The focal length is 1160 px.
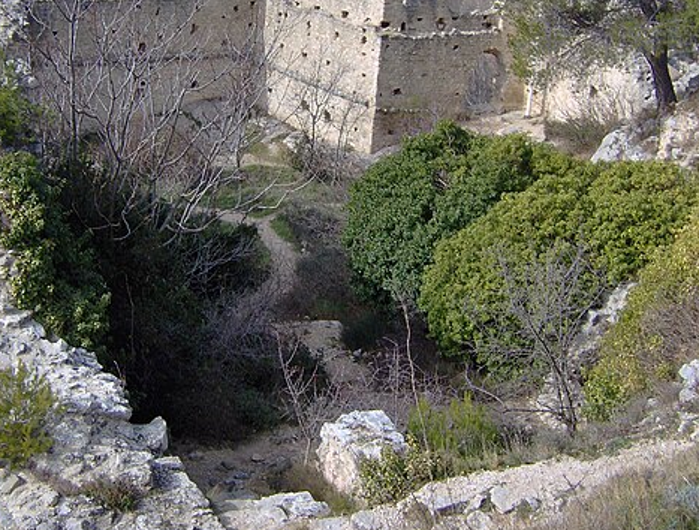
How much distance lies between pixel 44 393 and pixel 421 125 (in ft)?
43.5

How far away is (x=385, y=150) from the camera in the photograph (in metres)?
18.3

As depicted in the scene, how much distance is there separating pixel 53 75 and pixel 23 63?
1691 mm

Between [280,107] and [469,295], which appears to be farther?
[280,107]

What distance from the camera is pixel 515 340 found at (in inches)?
396

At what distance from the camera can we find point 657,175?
11061 mm

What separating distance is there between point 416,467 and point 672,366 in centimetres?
292

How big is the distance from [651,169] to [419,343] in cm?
281

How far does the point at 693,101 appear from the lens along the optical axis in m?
13.5

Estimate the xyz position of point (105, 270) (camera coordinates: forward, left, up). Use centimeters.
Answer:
(868, 184, -4)

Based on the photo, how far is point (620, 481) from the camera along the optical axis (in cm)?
558

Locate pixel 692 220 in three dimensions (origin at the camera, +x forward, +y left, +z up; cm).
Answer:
(1020, -299, 39)

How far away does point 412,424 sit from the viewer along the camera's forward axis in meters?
7.13

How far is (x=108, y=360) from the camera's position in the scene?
7.32 metres

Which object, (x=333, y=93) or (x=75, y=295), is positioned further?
(x=333, y=93)

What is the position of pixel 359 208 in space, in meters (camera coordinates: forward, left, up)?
(12.79, -0.11, 0.62)

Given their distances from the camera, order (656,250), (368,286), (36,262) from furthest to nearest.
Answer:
(368,286) > (656,250) > (36,262)

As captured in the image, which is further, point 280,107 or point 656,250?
point 280,107

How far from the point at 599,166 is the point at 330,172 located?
6.73 m

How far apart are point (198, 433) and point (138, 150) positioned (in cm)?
237

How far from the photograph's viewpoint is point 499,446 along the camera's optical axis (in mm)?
7154

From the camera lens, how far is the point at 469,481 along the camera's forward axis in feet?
20.4

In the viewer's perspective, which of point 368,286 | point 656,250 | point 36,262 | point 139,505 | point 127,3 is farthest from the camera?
point 127,3
